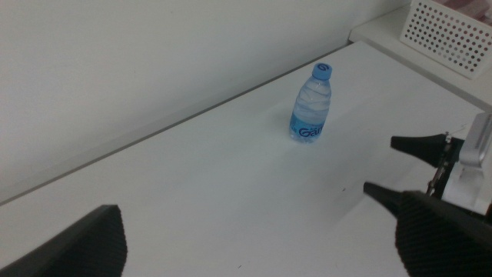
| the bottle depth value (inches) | 24.4 |
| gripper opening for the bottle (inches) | 2.3 |
